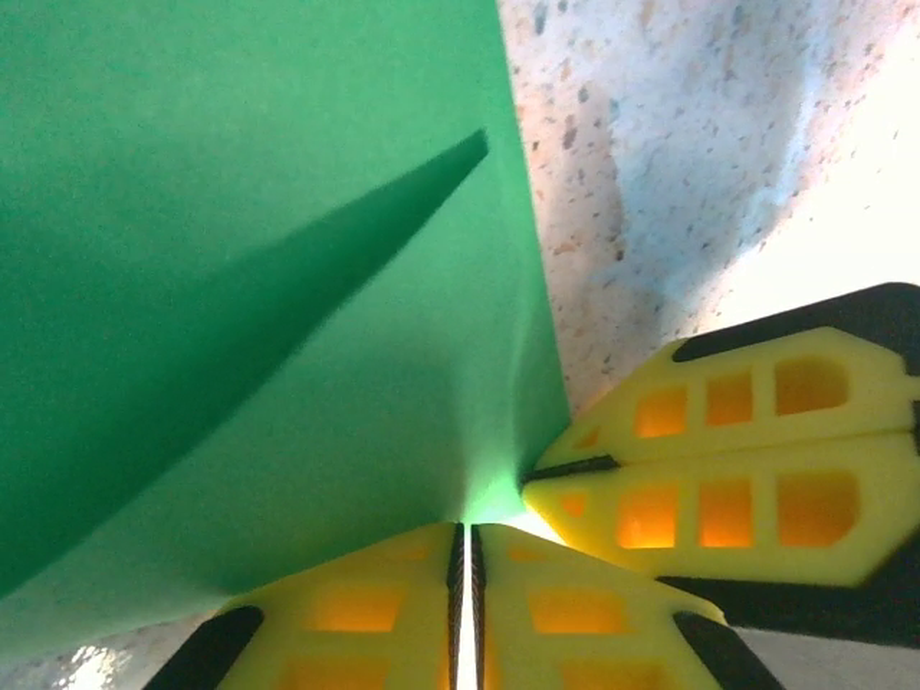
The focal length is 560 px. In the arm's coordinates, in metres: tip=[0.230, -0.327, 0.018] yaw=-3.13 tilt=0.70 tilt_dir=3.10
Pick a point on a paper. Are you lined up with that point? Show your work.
Paper: pixel (259, 259)
Going straight down, the gripper lands at: (445, 528)
Offset right in the image ~ -0.022 m
Offset up in the image ~ 0.055 m
Image right, in the arm's axes = (cos(yaw), sin(yaw)) = (cos(-3.13), sin(-3.13)) = (-1.000, -0.012)
Image up, in the arm's axes = (-sin(yaw), cos(yaw)) = (0.012, -1.000)
Move = offset right * image right + offset up * image up = -0.022 * (-1.000, -0.012) + 0.055 * (0.012, -1.000) = (0.023, -0.055) m
New position = tip + move = (0.230, -0.327) + (0.023, -0.055) = (0.253, -0.382) m
Length of the move = sqrt(0.023**2 + (-0.055)**2) = 0.060 m
Lined up (within 0.02 m)? 0.060 >= 0.02, so no
